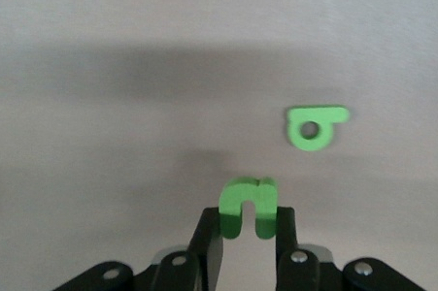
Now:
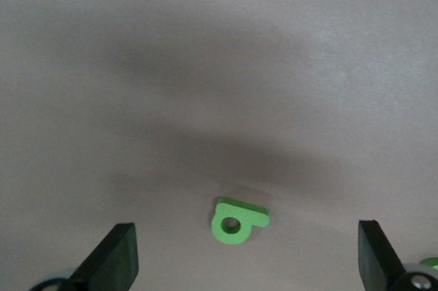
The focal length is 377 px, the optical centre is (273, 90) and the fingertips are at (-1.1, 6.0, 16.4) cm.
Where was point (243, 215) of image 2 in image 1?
[319, 116]
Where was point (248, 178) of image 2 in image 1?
[311, 79]
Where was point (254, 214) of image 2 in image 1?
[331, 111]
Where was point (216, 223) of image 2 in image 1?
[293, 132]
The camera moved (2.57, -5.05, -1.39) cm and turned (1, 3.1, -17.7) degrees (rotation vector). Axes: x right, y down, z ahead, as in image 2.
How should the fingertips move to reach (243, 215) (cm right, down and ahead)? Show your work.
Same point in image 1: (319, 116)
Lens distortion: small
Corrected for the turn = (319, 116) rotated by (-1, -3.1, 17.7) degrees = (288, 132)
Disparity in y = 132 − 215 = -83 px
Pixels from centre = 132 − 90 = 42 px
Depth = (focal length × move down − pixels from centre × move ahead) ÷ disparity = (377 × (-5.05) − 42 × (-1.39)) ÷ (-83) = (-1903.85 − (-58.38)) ÷ (-83) = -1845.47 ÷ (-83) = 22.2 cm
Right of the camera = (x − centre x) × depth ÷ focal length = (243 − 273) × 22.2 ÷ 377 = -1.8 cm
Down from the camera = (y − centre y) × depth ÷ focal length = (215 − 90) × 22.2 ÷ 377 = 7.4 cm
From the fingertips = (right, down, depth) − fingertips = (-1.8, 7.4, 22.2) − (-1.1, 6.0, 16.4) = (-0.7, 1.4, 5.8) cm
Would closing now pinch that exact spot? no
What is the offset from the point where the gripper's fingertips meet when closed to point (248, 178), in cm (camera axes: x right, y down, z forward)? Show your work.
Same point in image 1: (311, 79)
Lens distortion: small
Corrected for the turn = (311, 79) rotated by (-1, -3.1, 17.7) degrees = (291, 94)
Disparity in y = 94 − 178 = -84 px
Pixels from centre = 94 − 90 = 4 px
Depth = (focal length × move down − pixels from centre × move ahead) ÷ disparity = (377 × (-5.05) − 4 × (-1.39)) ÷ (-84) = (-1903.85 − (-5.56)) ÷ (-84) = -1898.29 ÷ (-84) = 22.6 cm
Right of the camera = (x − centre x) × depth ÷ focal length = (248 − 273) × 22.6 ÷ 377 = -1.5 cm
Down from the camera = (y − centre y) × depth ÷ focal length = (178 − 90) × 22.6 ÷ 377 = 5.3 cm
From the fingertips = (right, down, depth) − fingertips = (-1.5, 5.3, 22.6) − (-1.1, 6.0, 16.4) = (-0.4, -0.7, 6.2) cm
Would closing now pinch that exact spot? no
